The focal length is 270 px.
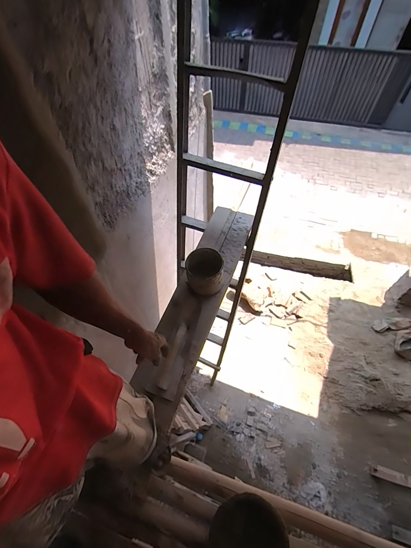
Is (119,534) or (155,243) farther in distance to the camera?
(155,243)

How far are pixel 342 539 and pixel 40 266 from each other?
141.3 cm

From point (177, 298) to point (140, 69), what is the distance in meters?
1.290

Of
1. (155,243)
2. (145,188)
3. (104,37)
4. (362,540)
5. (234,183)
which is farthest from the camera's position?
(234,183)

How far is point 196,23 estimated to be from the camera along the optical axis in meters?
2.191

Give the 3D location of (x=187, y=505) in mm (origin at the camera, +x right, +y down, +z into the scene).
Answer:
(-72, 906, 1051)

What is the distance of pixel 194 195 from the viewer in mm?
2744

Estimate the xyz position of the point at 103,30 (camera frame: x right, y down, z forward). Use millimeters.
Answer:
(-442, -1061, 1167)

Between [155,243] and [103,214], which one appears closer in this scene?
[103,214]

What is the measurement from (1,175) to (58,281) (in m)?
0.191

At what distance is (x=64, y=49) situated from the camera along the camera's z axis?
1.013m

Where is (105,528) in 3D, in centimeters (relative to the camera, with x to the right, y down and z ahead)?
(-38.4, 97.6, 102.8)

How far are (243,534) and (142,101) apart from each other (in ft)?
6.818

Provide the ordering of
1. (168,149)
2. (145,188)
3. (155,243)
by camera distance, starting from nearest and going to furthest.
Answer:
(145,188) → (168,149) → (155,243)

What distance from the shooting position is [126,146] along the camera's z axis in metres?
1.499

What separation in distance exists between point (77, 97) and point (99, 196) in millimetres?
429

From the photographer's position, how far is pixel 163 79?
67.55 inches

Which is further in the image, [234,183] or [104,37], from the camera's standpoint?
[234,183]

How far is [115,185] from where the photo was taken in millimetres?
1490

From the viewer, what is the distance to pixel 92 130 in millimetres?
1210

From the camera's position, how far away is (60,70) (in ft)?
3.360

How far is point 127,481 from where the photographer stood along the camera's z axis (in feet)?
3.350

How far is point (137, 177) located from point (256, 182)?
768 mm
